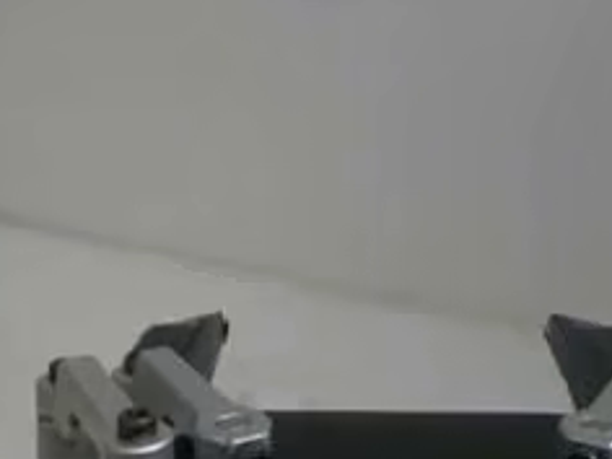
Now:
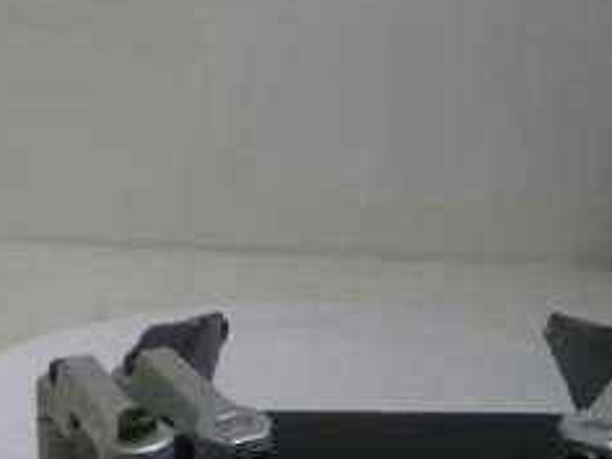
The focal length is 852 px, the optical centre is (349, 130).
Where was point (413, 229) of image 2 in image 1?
[588, 307]
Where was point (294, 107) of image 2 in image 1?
[456, 145]
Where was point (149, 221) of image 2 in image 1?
[278, 252]
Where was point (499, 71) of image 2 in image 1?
out of view
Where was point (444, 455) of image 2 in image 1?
on the gripper
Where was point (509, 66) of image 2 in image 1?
out of view
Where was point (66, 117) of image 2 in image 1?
[196, 127]
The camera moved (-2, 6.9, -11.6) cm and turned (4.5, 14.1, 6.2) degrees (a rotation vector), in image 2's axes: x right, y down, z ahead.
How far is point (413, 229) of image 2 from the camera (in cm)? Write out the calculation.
Same point in image 1: (588, 307)
Lens distortion: small
Without the rotation = (588, 307) rotated by (-4.5, -14.1, -6.2) degrees = (396, 354)
Disparity in y = 354 − 229 = 125 px
Pixels from centre = 354 − 130 = 224 px
Depth = (focal length × move down − pixels from centre × move ahead) / disparity = (852 × 6.9 − 224 × (-11.6)) / 125 = (5878.8 − (-2598.4)) / 125 = 8477.2 / 125 = 67.8 cm
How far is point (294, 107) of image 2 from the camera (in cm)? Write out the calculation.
Same point in image 1: (456, 145)
Lens distortion: small
Without the rotation = (456, 145) rotated by (-4.5, -14.1, -6.2) degrees = (250, 212)
Disparity in y = 212 − 107 = 105 px
Pixels from centre = 212 − 130 = 82 px
Depth = (focal length × move down − pixels from centre × move ahead) / disparity = (852 × 6.9 − 82 × (-11.6)) / 105 = (5878.8 − (-951.2)) / 105 = 6830 / 105 = 65.0 cm
